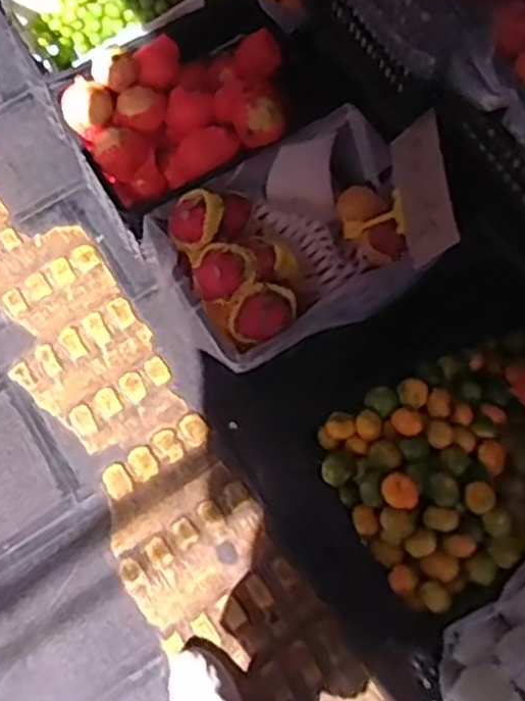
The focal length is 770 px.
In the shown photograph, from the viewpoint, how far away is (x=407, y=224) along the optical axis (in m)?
1.413

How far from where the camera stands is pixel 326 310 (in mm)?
1402

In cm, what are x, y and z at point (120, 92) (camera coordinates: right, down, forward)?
(-27.7, -50.5, 143.5)

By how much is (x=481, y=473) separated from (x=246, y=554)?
18.85 inches

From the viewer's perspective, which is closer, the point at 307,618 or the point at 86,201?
the point at 307,618

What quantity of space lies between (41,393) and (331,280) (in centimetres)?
62.8

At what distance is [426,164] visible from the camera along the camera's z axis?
1.343 m

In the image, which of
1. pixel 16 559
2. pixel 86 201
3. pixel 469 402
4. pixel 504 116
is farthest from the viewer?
pixel 86 201

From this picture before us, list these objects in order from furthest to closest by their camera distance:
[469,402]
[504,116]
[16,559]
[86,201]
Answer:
1. [86,201]
2. [16,559]
3. [469,402]
4. [504,116]

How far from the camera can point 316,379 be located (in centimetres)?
155.0

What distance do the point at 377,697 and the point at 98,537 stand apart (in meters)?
0.562

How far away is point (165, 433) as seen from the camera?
1.547 meters

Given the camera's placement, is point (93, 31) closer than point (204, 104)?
No

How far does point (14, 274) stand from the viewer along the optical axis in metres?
1.625

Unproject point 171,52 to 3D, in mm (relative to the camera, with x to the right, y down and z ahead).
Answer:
(-187, -620, 1522)

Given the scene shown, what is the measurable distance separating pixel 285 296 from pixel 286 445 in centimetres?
32.7

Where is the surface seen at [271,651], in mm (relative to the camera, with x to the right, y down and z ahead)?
(10, 524, 1461)

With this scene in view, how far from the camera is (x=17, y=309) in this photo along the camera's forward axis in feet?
5.262

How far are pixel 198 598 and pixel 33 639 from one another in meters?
0.314

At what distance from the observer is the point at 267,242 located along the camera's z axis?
4.799ft

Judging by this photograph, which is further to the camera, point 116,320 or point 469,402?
point 116,320

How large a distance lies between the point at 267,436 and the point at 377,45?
76.8 centimetres

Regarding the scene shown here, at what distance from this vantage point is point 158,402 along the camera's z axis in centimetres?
156.7
